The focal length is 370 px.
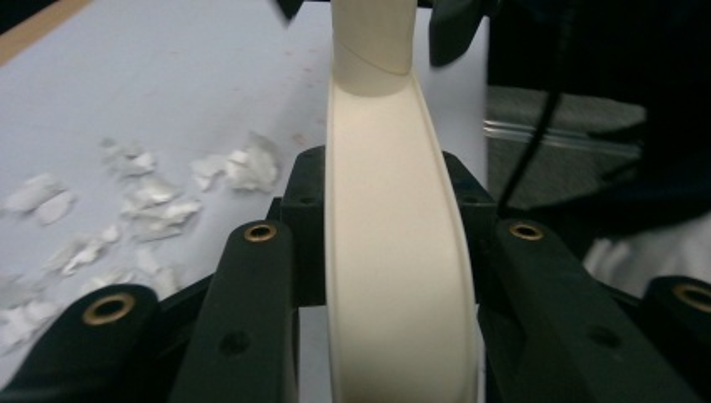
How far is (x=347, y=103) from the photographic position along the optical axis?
0.102 m

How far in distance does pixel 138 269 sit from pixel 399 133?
0.700 feet

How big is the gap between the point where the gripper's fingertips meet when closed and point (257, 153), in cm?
19.9

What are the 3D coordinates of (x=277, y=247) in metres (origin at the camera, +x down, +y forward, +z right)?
(0.009, 0.073, -0.016)

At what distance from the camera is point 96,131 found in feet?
1.037

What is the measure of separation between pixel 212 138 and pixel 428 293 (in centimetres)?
28.3

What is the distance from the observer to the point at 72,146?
0.305 m

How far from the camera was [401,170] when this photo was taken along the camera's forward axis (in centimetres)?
8.5

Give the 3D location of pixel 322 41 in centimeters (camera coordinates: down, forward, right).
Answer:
(-17.9, 40.4, -3.7)

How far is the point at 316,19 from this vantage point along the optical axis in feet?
1.425

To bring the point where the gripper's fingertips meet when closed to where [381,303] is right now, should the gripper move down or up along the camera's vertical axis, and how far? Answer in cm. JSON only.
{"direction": "down", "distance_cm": 2.4}

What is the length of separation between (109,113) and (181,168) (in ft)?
0.371

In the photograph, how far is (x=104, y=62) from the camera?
38.5 centimetres

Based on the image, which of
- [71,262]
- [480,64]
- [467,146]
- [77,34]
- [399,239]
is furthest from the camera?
[77,34]

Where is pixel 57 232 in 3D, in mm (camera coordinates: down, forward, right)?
(21, 250, -207)

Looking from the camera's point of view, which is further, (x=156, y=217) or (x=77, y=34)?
(x=77, y=34)

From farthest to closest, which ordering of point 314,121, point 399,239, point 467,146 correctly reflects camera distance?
point 314,121
point 467,146
point 399,239

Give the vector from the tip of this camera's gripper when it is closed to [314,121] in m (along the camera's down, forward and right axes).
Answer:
(-0.065, 0.210, -0.041)

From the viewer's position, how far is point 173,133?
312 millimetres

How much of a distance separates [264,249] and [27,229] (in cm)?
27.9

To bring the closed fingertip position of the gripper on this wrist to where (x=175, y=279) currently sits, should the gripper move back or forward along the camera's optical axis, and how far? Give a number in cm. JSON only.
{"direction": "forward", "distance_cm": 11.9}

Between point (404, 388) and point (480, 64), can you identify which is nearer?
point (404, 388)

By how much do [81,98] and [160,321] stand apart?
38.4 centimetres

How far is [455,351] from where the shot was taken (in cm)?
6.7

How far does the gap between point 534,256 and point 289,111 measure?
0.289 metres

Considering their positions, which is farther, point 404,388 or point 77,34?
point 77,34

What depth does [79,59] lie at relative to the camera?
0.390m
